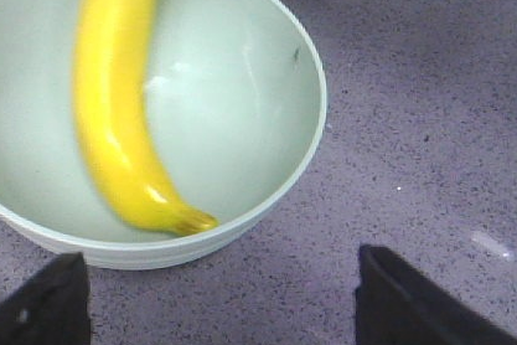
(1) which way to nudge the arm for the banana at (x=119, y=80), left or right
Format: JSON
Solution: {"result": "left"}
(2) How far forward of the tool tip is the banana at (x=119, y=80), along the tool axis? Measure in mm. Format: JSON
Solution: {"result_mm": 227}
